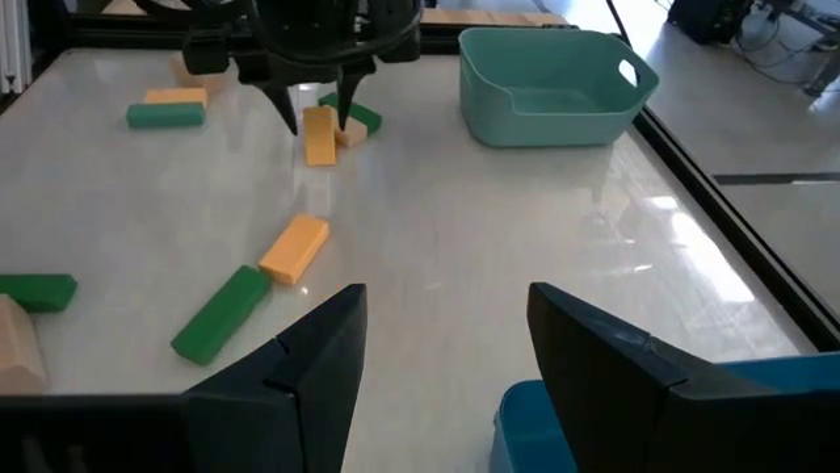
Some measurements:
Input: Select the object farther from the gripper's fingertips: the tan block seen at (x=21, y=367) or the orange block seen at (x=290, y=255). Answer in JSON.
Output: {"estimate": "tan block"}
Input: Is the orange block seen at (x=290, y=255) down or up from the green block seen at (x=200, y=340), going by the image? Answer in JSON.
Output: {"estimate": "up"}
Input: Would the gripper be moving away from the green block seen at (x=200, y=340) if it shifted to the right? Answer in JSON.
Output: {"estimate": true}
